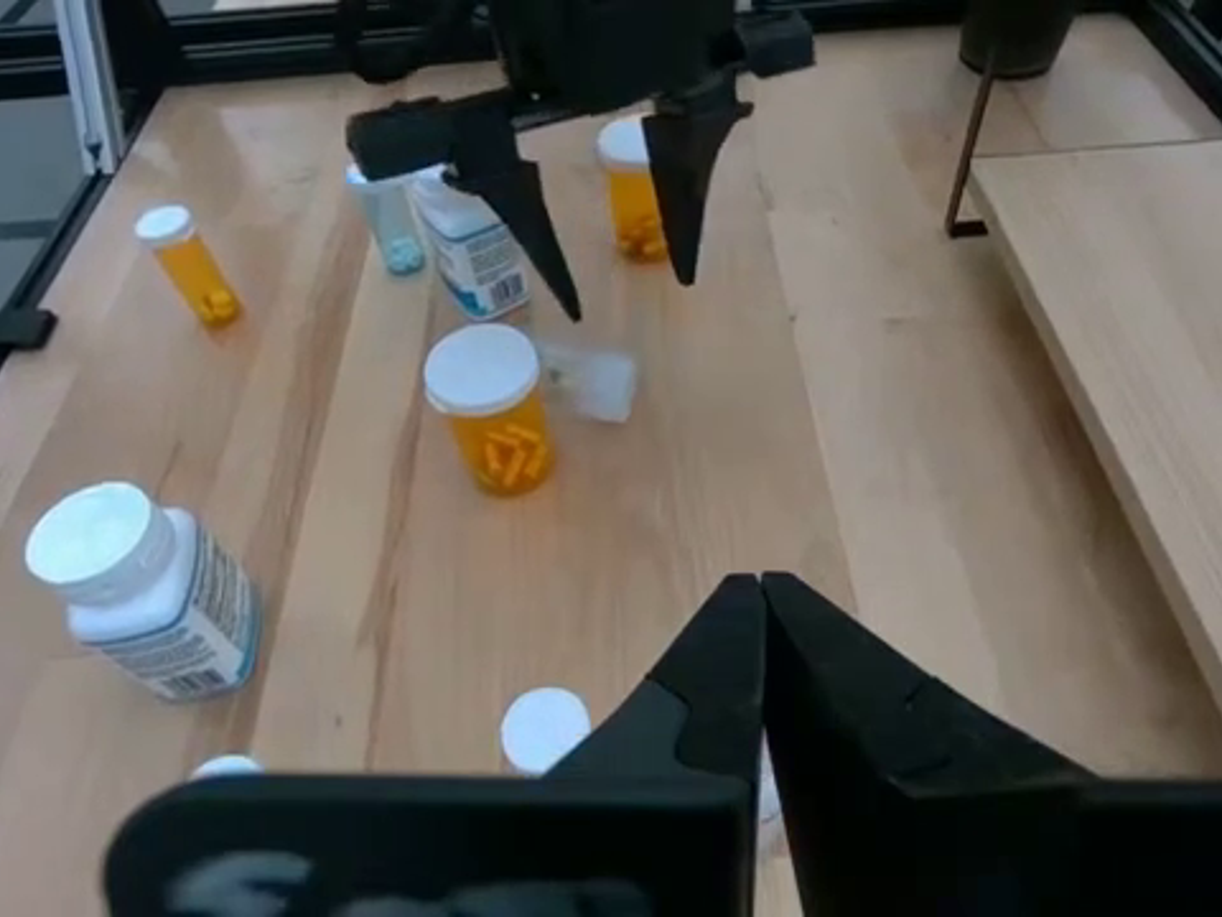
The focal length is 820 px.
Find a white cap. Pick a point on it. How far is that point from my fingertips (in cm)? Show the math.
Where the fingertips would meet: pixel (755, 601), depth: about 10.9 cm
White cap: pixel (482, 370), depth: about 32.6 cm
Forward = object depth - fingertip depth = 32.6 - 10.9 = 21.7 cm
Right of the fingertips: about -8.7 cm
Down from the fingertips: about -5.4 cm
Distance = sqrt(forward^2 + right^2 + down^2) = sqrt(21.7^2 + (-8.7)^2 + (-5.4)^2) = 24.0 cm
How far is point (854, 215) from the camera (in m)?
0.48
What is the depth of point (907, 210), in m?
0.48
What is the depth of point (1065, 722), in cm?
29.8
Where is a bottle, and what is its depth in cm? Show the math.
Pixel: (154, 587)
Opposite edges: (59, 504), (239, 684)
Size in the image = sqrt((239 - 59)^2 + (684 - 504)^2) = 255 px
Real size: about 9.0 cm
Depth = focal length * real size / size in the image = 820 * 9.0 / 255 = 28.9 cm
